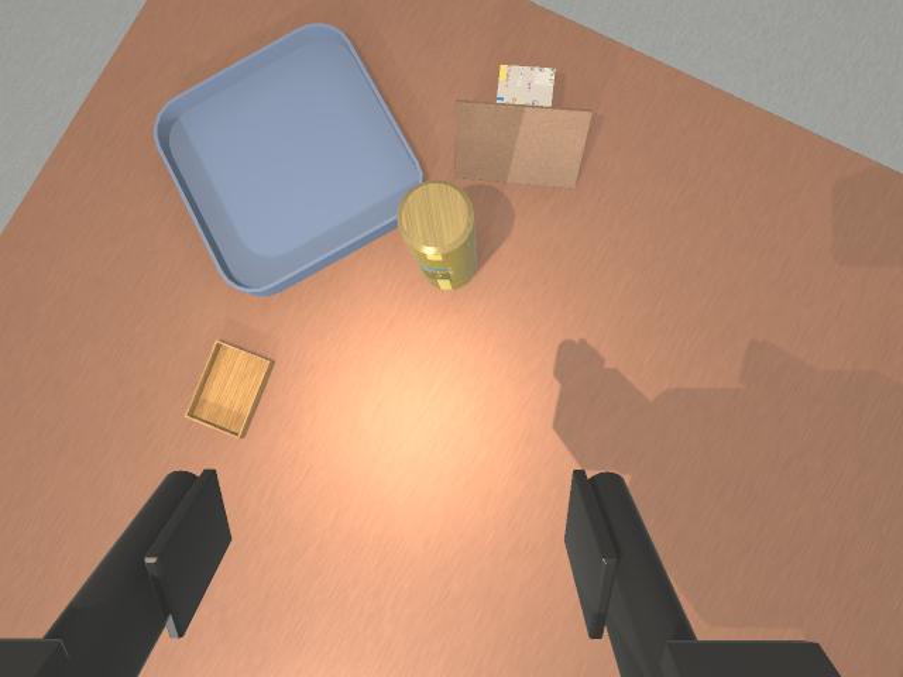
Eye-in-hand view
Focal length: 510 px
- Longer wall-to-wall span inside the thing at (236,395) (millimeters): 72
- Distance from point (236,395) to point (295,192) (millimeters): 201
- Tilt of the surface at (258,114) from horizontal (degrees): 0
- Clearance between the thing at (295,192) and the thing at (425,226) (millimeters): 30
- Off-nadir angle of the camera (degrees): 7
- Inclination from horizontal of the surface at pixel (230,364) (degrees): 0
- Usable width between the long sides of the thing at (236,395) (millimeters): 52
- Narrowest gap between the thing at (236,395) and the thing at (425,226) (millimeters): 161
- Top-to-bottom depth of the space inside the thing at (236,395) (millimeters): 10
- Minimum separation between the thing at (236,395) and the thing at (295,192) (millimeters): 50
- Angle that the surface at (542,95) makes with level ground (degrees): 0
